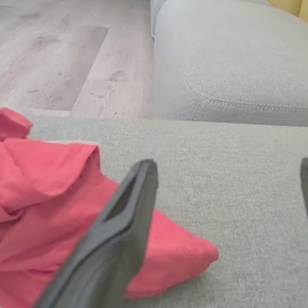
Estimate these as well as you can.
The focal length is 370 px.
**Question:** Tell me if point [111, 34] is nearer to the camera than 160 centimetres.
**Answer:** No.

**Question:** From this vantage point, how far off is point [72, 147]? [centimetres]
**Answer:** 23.2

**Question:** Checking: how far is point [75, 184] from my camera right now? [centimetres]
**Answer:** 19.9

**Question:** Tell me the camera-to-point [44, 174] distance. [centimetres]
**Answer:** 19.4

